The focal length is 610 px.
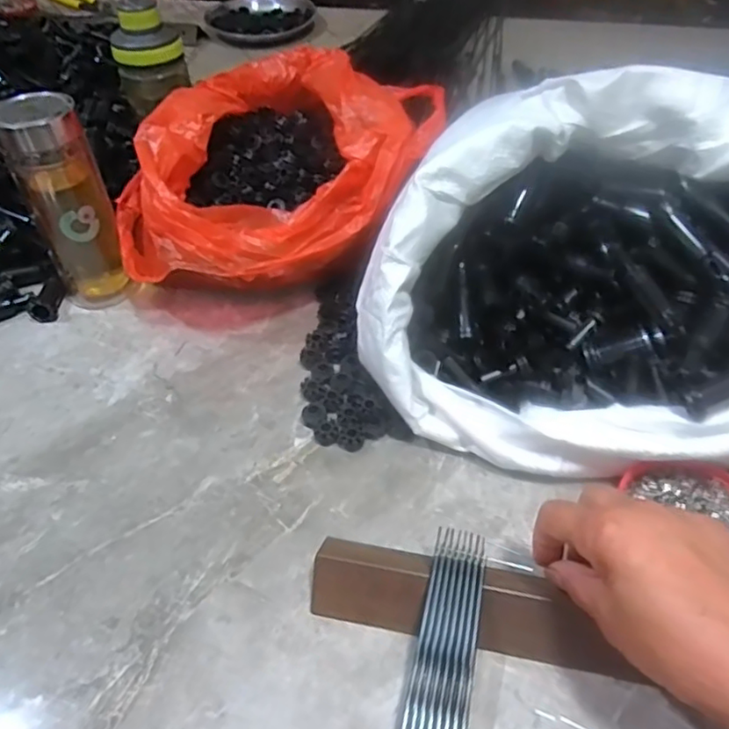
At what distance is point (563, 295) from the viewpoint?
465 mm

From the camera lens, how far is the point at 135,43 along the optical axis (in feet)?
1.965

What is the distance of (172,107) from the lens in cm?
53.9

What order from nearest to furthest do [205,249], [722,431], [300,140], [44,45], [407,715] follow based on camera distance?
[407,715]
[722,431]
[205,249]
[300,140]
[44,45]

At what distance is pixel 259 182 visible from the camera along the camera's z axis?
0.582 m

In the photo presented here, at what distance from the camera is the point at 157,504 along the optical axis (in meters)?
0.425

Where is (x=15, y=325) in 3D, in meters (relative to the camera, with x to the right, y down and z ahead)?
(-0.318, -0.036, 0.554)

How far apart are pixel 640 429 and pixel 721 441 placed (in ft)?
0.155

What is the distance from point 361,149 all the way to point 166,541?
34.1cm

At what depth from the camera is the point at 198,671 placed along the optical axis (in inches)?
13.77

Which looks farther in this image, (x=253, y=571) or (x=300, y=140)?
(x=300, y=140)

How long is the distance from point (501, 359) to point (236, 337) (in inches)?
9.11

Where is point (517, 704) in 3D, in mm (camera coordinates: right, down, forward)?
(84, 187, 334)

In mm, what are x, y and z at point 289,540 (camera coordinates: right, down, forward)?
(-50, 117, 403)

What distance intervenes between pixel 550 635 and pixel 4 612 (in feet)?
1.083

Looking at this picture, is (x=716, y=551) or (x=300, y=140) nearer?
(x=716, y=551)

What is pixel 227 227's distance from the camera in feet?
1.642

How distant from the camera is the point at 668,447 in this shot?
38.6cm

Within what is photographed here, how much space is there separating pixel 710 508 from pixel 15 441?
1.635 feet

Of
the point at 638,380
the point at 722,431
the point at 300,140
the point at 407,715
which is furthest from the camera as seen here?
the point at 300,140

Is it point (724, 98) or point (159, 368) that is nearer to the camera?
point (724, 98)

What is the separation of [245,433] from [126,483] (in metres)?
0.091

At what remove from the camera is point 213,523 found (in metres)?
0.415
